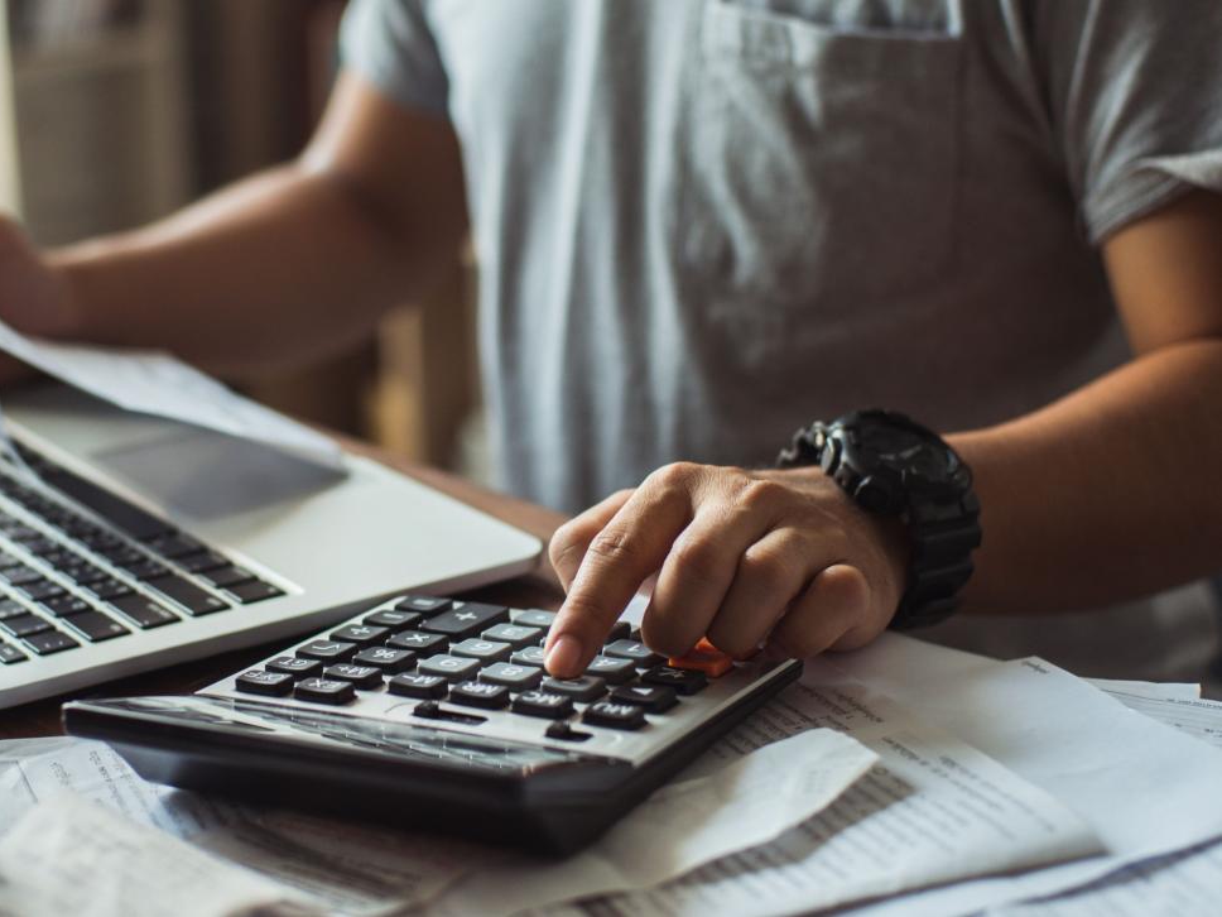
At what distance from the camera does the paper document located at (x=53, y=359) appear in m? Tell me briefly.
It's roughly 0.869 metres from the lens.
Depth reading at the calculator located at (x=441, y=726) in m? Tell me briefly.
The calculator located at (x=441, y=726) sits about 0.629 metres away.
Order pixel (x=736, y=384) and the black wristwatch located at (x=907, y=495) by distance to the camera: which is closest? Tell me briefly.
The nearer one is the black wristwatch located at (x=907, y=495).
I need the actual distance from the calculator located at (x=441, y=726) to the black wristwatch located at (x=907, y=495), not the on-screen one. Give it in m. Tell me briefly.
Around 0.176 metres, point to point.
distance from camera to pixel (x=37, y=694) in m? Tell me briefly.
The depth is 0.691 metres.
